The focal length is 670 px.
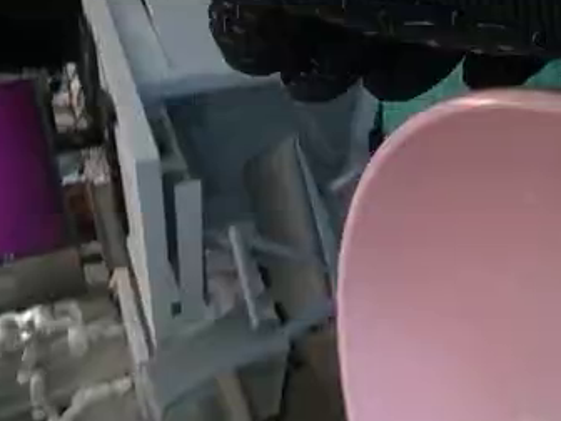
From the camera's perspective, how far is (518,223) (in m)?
0.123

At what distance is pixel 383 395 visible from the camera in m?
0.161

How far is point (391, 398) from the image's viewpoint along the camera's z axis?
6.32 inches

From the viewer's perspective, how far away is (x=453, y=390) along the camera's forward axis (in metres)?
0.157
